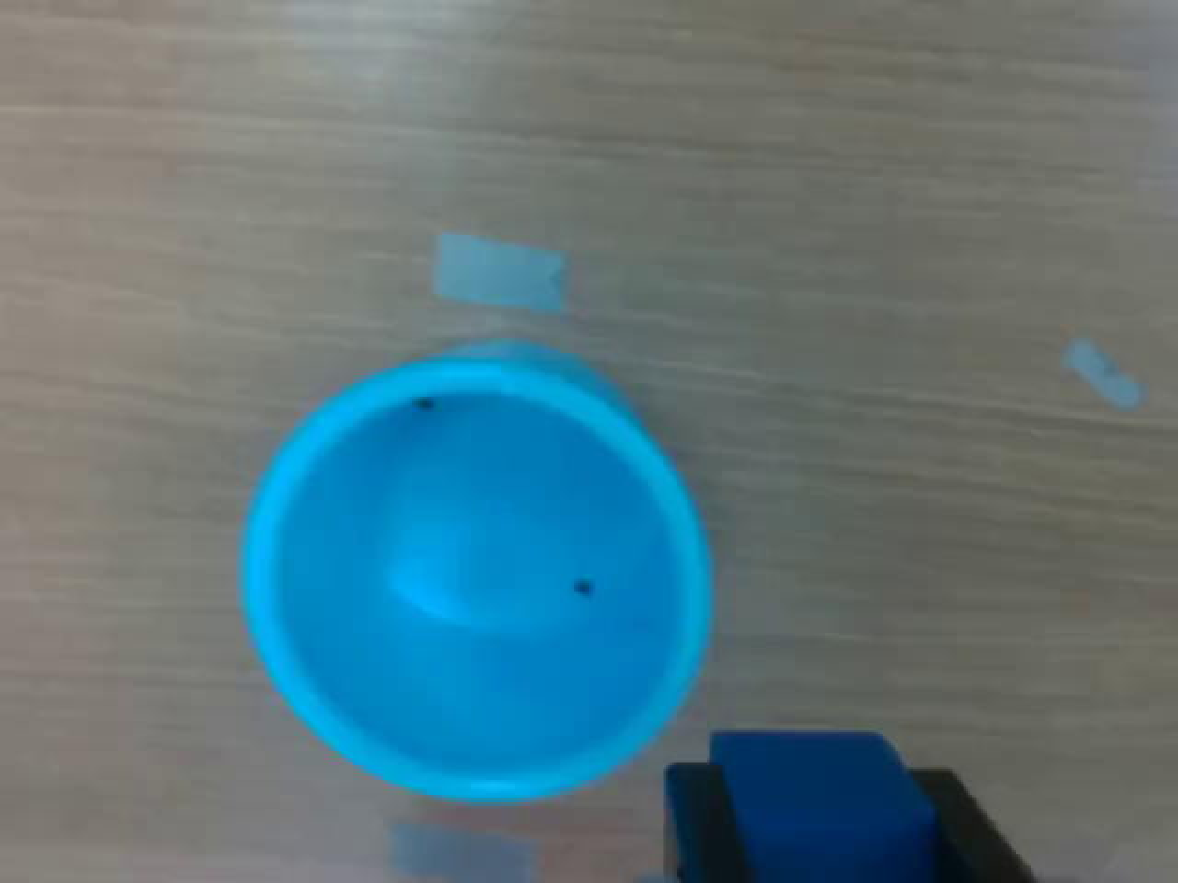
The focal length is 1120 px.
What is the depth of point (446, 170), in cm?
28.7
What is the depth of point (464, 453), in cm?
30.1
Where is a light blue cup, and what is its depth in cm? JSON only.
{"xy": [481, 571], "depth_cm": 31.0}
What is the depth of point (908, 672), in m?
0.32
